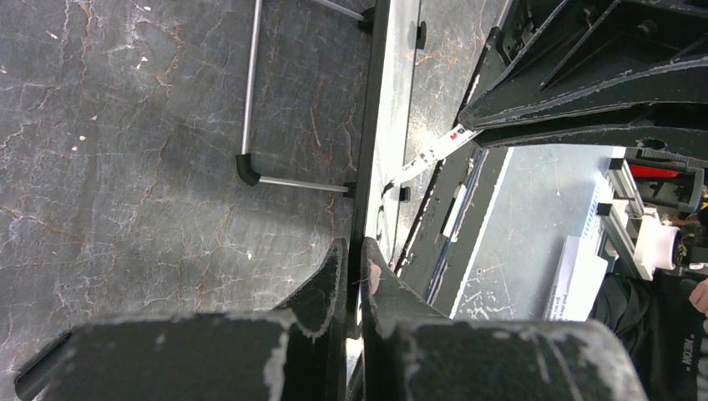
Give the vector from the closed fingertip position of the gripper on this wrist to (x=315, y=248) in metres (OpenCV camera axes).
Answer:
(-0.038, 0.023, 0.172)

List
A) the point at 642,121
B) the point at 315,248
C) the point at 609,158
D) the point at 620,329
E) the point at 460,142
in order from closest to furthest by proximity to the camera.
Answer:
the point at 642,121 < the point at 460,142 < the point at 315,248 < the point at 609,158 < the point at 620,329

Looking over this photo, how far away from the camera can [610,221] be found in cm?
78.7

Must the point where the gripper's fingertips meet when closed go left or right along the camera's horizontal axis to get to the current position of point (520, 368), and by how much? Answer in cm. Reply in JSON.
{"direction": "right", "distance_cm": 1.6}

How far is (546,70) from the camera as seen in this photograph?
6.74 inches

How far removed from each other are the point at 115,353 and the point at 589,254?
0.79 m

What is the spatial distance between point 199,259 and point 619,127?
261mm

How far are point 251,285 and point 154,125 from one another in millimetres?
136

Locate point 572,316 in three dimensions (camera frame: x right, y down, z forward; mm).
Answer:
(386, 208, 650)

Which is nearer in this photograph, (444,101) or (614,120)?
(614,120)

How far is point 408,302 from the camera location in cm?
8.3

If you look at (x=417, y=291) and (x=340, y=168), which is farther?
(x=417, y=291)

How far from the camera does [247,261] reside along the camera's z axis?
28.2cm

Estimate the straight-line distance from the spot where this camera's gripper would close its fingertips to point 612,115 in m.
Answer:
0.12

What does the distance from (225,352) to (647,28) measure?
19.3 cm

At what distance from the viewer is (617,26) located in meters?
0.16

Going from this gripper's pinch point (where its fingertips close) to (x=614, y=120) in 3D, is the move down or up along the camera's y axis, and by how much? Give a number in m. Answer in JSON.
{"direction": "up", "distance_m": 0.054}

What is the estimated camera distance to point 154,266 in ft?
0.79

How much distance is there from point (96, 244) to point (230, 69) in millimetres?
145

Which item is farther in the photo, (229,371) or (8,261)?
(8,261)

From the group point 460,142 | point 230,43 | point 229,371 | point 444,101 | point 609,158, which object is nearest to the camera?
point 229,371

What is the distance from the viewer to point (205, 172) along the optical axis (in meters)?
0.26

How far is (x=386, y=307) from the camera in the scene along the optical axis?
0.260ft

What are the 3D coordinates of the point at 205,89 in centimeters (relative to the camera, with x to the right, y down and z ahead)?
(-10.7, -7.8, 25.0)

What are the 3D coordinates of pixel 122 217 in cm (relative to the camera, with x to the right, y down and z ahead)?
(-15.0, 1.0, 22.6)

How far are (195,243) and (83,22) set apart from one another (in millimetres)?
148

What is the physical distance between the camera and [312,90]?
11.99 inches
